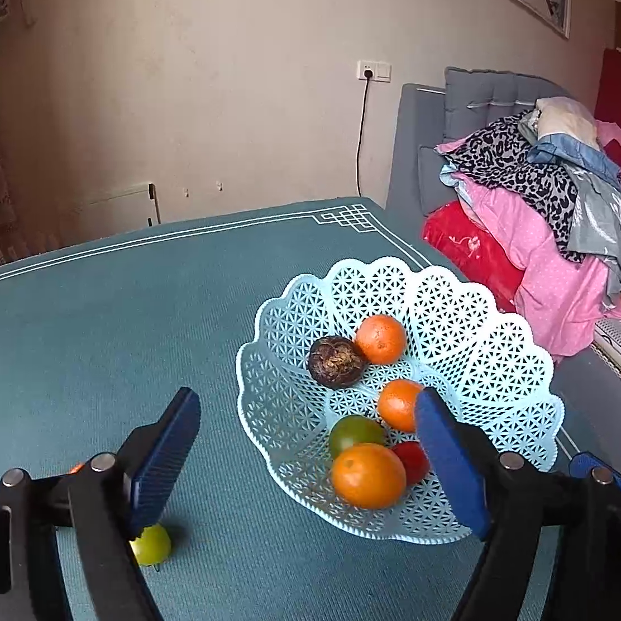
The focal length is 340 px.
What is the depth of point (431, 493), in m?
0.177
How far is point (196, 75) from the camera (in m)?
1.009
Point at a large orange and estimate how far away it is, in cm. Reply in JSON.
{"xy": [368, 475], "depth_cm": 15.3}
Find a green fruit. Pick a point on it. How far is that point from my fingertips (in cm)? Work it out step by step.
Where the fingertips would meet: at (304, 393), depth ≈ 13.1 cm
Green fruit: at (353, 432), depth ≈ 19.1 cm
Forward = object depth - fingertip depth = 19.1 - 13.1 = 6.0 cm
Right of the fingertips ≈ 2.9 cm
Down from the fingertips ≈ 4.1 cm
Distance = sqrt(forward^2 + right^2 + down^2) = sqrt(6.0^2 + 2.9^2 + 4.1^2) = 7.8 cm
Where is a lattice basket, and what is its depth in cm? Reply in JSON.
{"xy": [476, 323], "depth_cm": 26.1}
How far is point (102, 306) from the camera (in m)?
0.304
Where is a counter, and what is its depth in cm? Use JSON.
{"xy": [57, 340], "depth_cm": 26.3}
